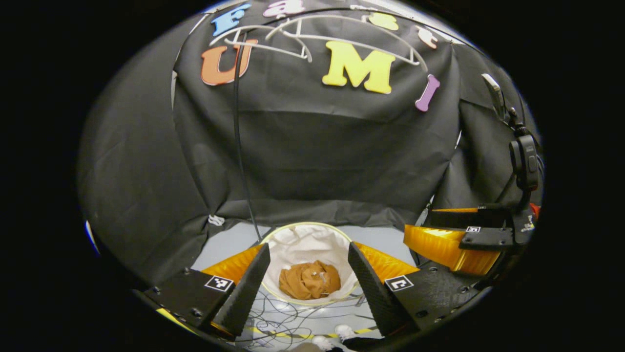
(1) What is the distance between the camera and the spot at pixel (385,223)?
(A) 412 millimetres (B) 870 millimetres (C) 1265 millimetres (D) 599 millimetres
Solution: B
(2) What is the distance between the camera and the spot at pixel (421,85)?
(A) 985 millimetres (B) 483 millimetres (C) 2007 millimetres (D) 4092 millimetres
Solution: B
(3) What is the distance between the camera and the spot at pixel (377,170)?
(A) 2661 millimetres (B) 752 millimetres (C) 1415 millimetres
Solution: B
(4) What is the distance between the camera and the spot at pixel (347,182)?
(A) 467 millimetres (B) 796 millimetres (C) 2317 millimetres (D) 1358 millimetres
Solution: B
